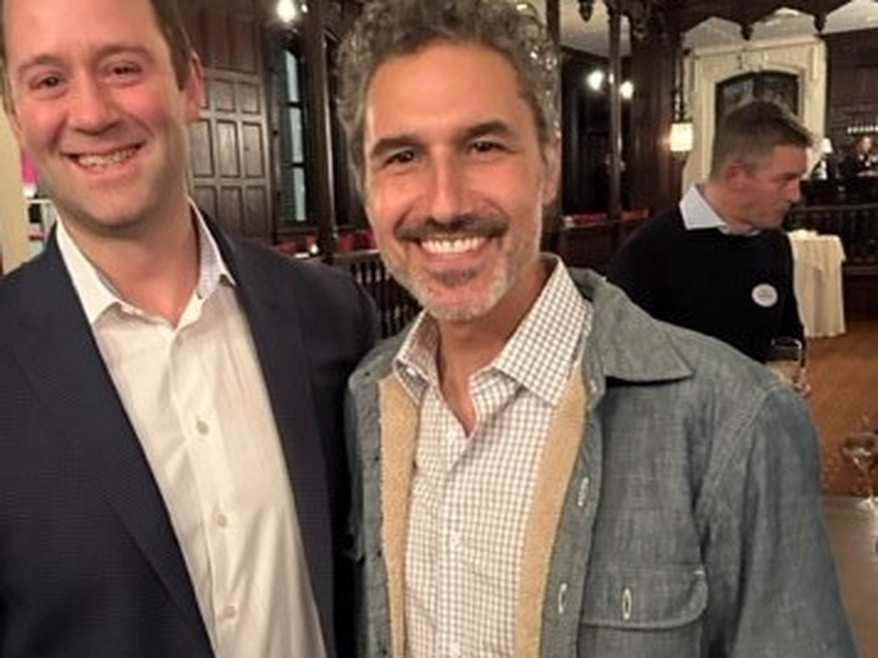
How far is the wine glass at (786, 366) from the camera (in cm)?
332.9
